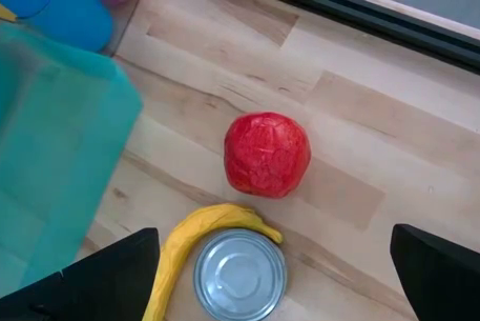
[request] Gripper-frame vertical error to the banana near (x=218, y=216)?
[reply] Down by 81mm.
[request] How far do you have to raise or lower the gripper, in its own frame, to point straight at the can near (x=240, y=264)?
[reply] Down by 118mm.
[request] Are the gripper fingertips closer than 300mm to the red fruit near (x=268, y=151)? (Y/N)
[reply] Y.
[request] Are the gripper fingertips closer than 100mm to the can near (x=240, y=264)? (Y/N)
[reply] N.
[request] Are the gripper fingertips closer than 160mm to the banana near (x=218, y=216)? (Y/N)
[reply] N.
